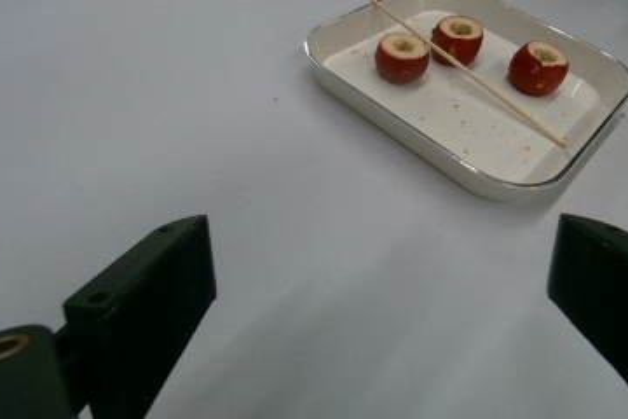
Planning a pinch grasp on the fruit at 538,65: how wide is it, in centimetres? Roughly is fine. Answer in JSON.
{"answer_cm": 3}

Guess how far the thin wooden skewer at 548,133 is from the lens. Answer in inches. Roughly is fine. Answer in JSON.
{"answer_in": 8}

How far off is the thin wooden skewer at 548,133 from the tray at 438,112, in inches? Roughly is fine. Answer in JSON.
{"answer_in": 2}

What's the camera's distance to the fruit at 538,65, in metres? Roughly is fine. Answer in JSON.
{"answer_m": 0.21}

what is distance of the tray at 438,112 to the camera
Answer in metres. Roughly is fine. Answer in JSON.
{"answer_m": 0.20}

